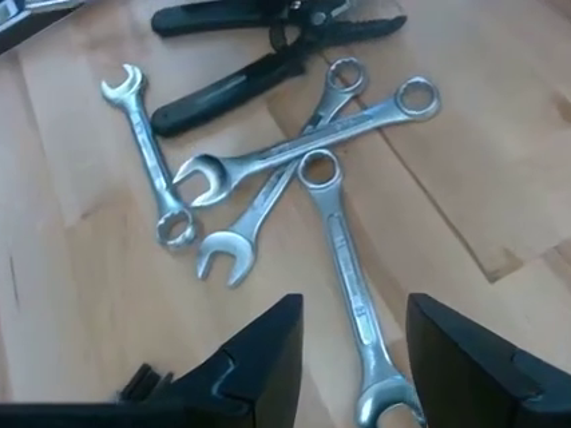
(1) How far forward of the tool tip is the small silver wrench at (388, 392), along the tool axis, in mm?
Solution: 48
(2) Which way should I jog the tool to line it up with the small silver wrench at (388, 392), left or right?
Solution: right
